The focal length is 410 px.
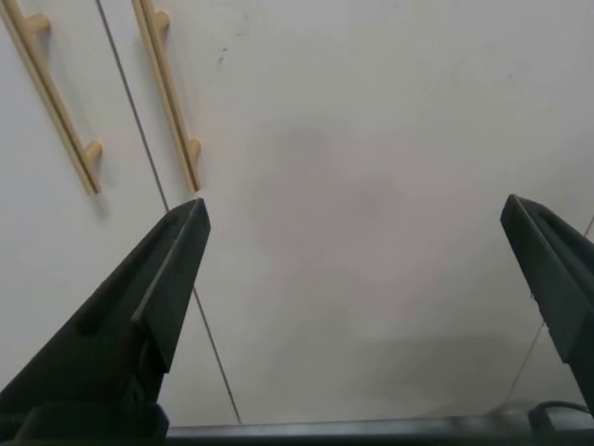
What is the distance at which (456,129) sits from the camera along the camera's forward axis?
298 mm

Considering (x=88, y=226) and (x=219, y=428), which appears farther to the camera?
(x=219, y=428)

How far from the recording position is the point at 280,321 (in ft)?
1.464

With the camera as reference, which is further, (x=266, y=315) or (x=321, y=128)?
(x=266, y=315)

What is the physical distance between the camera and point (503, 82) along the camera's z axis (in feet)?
0.902

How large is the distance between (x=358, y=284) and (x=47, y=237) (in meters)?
0.290

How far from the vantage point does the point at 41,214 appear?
353mm

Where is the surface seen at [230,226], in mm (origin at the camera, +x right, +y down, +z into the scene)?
(-58, 3, 361)

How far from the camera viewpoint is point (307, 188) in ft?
1.098

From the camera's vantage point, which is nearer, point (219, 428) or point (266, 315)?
point (266, 315)

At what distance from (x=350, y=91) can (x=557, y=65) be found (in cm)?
14.7

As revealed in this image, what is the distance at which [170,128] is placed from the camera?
0.284m

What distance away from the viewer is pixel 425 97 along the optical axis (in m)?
0.283

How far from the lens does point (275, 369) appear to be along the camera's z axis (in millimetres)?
511

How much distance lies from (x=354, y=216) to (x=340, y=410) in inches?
14.36

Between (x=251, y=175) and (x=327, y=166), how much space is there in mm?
61

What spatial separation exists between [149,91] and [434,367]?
17.91 inches

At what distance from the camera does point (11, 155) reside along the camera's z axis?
31.7 cm

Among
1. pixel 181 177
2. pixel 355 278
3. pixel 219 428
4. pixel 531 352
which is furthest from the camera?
pixel 219 428

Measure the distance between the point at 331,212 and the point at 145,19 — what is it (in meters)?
0.194

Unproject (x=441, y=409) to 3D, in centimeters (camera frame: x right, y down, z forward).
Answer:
(21.7, 28.0, 58.0)

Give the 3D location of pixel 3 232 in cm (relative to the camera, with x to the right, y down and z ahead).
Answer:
(-25.5, 0.8, 36.4)

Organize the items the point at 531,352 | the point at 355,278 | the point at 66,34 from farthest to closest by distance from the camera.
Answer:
the point at 531,352 > the point at 355,278 > the point at 66,34
